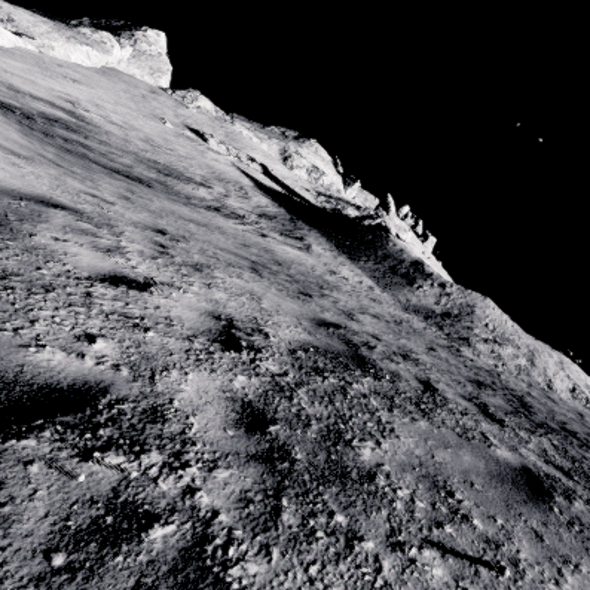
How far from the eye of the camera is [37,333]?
113 inches

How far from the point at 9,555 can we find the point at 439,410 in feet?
14.8

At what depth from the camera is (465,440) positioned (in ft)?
14.9

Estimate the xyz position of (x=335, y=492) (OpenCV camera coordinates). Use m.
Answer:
(0.24, 1.11, 2.64)

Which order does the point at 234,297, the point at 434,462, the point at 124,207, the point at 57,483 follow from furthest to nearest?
the point at 124,207, the point at 234,297, the point at 434,462, the point at 57,483

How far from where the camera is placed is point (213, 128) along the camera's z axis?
147 ft

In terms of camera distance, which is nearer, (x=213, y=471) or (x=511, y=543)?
(x=213, y=471)

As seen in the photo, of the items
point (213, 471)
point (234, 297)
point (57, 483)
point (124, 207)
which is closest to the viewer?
point (57, 483)

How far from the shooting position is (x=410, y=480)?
316cm

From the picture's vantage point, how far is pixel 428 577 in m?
2.19

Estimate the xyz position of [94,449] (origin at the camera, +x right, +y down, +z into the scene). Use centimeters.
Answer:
(-84, 66, 215)

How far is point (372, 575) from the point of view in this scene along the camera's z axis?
206 centimetres

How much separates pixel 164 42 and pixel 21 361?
58.7 m

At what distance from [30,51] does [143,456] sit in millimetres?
36411

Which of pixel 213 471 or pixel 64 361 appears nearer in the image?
pixel 213 471

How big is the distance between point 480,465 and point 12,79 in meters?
26.4

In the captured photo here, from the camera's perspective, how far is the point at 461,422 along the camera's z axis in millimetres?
5153

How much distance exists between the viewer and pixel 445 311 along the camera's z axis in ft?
75.6

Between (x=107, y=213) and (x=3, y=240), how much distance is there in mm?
3125

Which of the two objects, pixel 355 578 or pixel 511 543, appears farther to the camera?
pixel 511 543

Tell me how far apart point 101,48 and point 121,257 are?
41394 millimetres

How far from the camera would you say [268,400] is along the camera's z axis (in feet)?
11.7

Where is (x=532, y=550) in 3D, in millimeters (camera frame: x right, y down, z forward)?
(1534, 1651, 2840)
